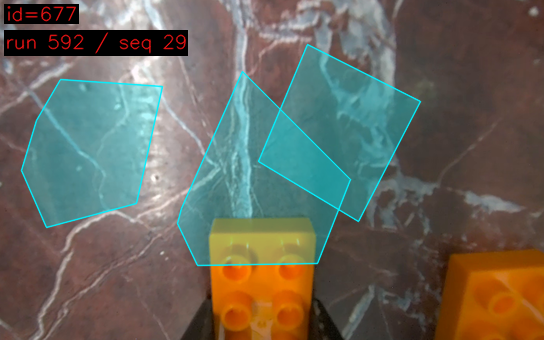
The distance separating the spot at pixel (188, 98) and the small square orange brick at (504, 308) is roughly 0.117 meters.
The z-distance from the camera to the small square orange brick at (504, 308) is 0.089 meters.
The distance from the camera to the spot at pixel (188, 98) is 0.074 meters.
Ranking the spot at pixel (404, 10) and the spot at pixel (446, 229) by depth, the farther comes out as the spot at pixel (446, 229).
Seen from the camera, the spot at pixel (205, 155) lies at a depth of 0.079 meters.
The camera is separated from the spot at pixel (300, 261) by 0.080 meters.
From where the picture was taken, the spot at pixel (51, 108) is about 0.072 meters away.
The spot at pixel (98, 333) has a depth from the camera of 0.097 meters.
